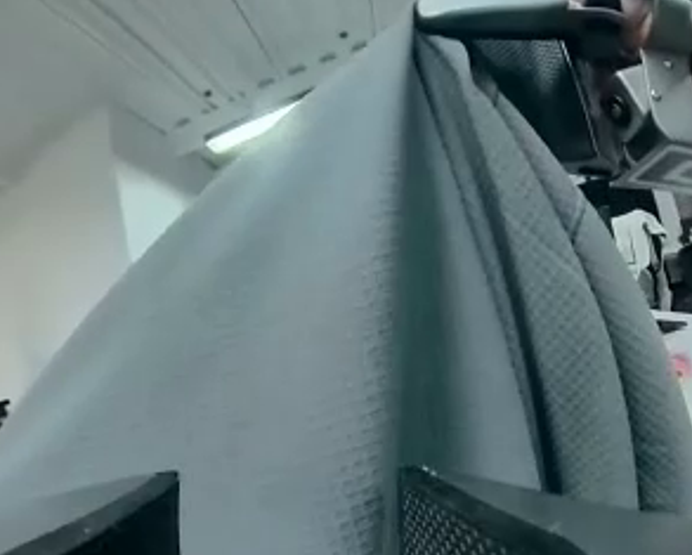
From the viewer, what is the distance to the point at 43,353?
1.886 meters

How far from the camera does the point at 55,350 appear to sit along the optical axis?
6.134 ft

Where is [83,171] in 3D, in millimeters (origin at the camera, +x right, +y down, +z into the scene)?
(-1665, -717, 1897)

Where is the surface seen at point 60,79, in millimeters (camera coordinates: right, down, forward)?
(-1649, -1226, 1578)

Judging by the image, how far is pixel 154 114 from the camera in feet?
7.609

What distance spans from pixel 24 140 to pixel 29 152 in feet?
0.460

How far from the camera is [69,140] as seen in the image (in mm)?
1927

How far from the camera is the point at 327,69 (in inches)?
97.50

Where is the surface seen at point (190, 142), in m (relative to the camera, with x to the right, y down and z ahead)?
(-1.222, -1.101, 2.604)

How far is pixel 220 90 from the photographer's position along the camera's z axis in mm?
2375

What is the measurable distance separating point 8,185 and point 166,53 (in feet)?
5.471

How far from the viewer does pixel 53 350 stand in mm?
1873

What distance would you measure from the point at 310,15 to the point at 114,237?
5.972 feet

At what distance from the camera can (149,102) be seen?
2167 mm

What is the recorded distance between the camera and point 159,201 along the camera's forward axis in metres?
2.256

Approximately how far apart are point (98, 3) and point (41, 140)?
1251mm

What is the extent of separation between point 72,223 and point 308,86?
6.319 feet
